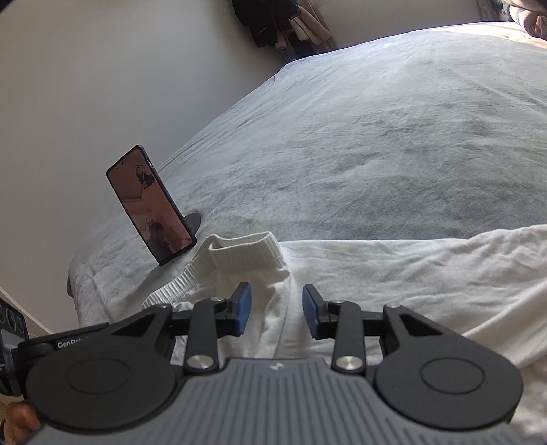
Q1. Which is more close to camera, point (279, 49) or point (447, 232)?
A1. point (447, 232)

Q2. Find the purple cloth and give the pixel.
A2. I can't tell, because I don't see any purple cloth.

